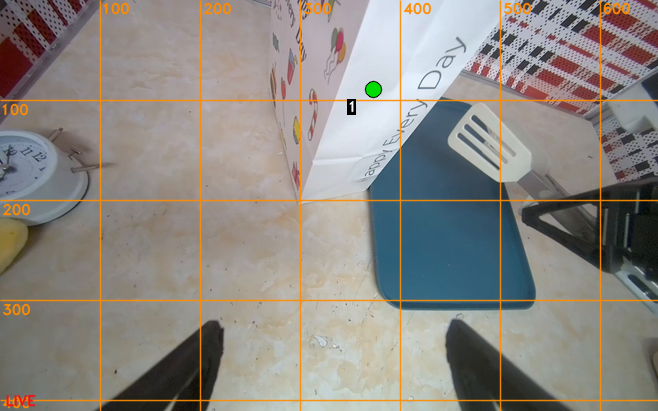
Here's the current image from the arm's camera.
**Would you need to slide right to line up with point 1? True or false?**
true

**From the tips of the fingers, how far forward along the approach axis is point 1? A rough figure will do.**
13 centimeters

